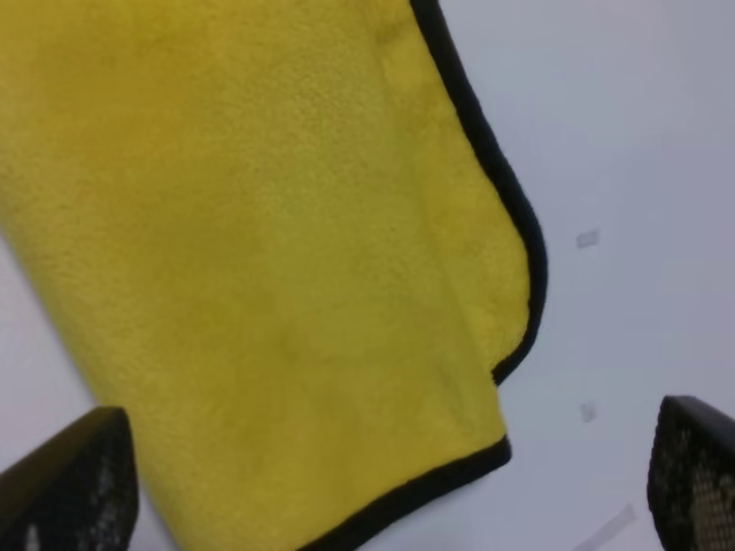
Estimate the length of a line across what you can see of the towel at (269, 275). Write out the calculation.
Physical size ~ 16.8 cm
Opposite edges: (29, 275), (546, 275)
Apparent size = 546 - 29 = 517 px
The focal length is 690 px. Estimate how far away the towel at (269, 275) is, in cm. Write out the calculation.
Distance from the camera = focal length * physical size / apparent size = 690 * 16.8 / 517 = 22.4 cm
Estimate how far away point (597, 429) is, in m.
0.27
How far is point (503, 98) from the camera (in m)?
0.25
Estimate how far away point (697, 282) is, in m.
0.28
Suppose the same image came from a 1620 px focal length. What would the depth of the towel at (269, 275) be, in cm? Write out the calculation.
Distance from the camera = focal length * physical size / apparent size = 1620 * 16.8 / 517 = 52.6 cm
